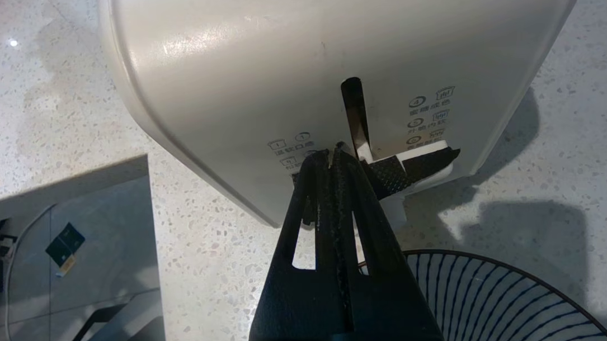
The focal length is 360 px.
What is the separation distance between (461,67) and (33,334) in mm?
1536

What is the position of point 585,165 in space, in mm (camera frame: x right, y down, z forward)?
(166, -3, 215)

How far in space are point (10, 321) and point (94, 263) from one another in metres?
0.36

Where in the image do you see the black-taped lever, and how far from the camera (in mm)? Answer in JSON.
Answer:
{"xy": [413, 169], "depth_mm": 124}

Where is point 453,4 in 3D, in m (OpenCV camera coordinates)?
(0.033, -0.037, 0.082)

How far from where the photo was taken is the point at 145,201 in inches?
48.28

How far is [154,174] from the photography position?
268 mm

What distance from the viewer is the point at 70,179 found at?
28.5 centimetres

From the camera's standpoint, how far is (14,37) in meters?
0.34

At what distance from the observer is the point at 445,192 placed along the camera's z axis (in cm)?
22.7

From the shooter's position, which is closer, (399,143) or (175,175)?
(399,143)

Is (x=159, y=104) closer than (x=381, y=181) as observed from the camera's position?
Yes

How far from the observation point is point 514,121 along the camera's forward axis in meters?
0.23

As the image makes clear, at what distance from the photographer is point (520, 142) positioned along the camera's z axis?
0.23m

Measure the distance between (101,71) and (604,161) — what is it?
371 millimetres

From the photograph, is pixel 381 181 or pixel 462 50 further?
pixel 381 181

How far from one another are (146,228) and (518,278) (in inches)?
47.43

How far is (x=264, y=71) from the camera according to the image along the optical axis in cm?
8.9
